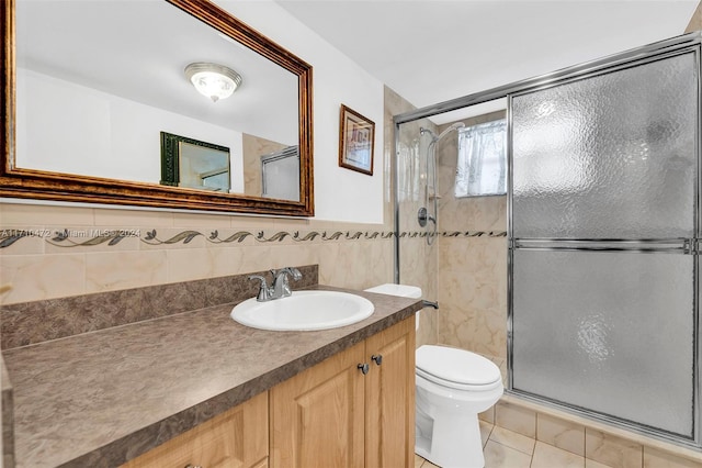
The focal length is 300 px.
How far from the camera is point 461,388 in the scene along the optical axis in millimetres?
1396

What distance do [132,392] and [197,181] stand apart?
75 cm

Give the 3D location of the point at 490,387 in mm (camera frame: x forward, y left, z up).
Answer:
(1406, -654, -716)

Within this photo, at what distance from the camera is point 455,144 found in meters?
2.74

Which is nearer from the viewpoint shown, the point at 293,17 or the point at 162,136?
the point at 162,136

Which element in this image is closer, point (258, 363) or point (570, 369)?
point (258, 363)

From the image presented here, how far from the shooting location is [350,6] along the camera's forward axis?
142 cm

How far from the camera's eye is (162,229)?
99 centimetres

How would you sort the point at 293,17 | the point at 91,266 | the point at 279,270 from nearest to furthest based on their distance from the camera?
the point at 91,266 < the point at 279,270 < the point at 293,17

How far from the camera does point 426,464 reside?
1554mm

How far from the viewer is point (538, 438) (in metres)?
1.68

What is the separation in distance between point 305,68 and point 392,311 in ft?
4.03

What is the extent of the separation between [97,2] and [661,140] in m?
2.15

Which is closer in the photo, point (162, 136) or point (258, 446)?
point (258, 446)

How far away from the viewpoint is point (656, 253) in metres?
1.33

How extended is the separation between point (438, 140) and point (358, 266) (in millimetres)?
1414

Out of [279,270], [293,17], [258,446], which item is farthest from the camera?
[293,17]

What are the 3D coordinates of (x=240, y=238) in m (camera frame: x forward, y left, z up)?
(1.21, 0.44, -0.02)

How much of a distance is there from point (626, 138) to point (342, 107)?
139cm

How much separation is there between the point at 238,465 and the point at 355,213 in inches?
56.0

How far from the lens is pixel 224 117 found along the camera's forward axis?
117 centimetres

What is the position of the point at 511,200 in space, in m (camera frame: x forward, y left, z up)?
(1.69, -0.90, 0.19)

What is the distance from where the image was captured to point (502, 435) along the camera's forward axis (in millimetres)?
1743
